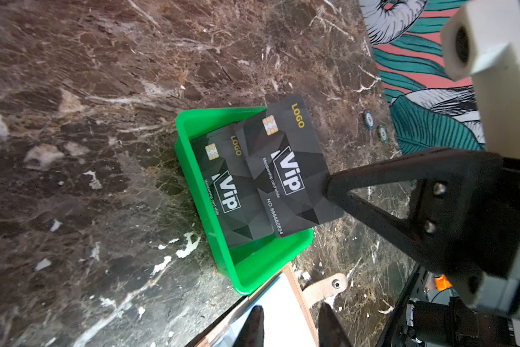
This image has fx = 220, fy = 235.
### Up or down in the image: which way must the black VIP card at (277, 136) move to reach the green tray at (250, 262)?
down

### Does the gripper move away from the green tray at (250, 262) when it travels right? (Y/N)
Y

